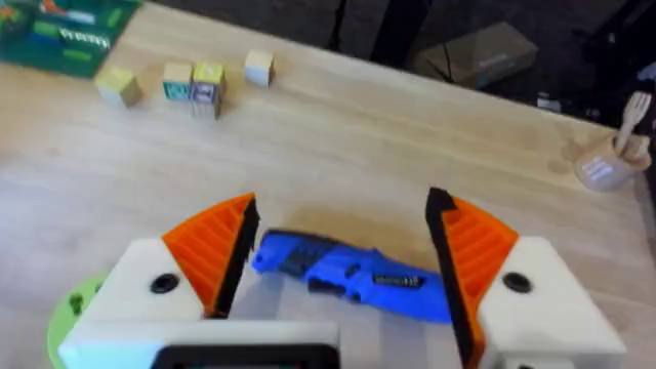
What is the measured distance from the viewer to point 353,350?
0.34m

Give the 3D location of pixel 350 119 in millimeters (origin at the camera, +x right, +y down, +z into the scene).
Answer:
(22, -75, 467)

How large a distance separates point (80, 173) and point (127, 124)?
0.07 metres

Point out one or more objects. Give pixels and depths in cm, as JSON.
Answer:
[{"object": "bright blue cylindrical screwdriver", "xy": [349, 274], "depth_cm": 33.0}]

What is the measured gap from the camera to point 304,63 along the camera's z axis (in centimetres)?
50.2

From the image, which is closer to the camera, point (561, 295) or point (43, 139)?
point (561, 295)

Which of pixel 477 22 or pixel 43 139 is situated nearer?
pixel 43 139

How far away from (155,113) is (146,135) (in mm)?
32

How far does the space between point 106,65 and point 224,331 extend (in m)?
0.46

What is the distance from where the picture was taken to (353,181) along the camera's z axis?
16.62 inches

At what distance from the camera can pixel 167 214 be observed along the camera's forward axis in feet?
1.20

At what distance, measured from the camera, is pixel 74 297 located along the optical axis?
300 millimetres

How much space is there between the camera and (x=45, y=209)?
1.139 feet

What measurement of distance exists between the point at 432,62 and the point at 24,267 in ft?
5.40

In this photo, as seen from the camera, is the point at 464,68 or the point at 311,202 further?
the point at 464,68

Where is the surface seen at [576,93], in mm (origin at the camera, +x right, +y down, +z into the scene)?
(1169, -411, 1795)

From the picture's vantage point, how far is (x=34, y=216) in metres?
0.34

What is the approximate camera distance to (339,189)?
41.5 centimetres
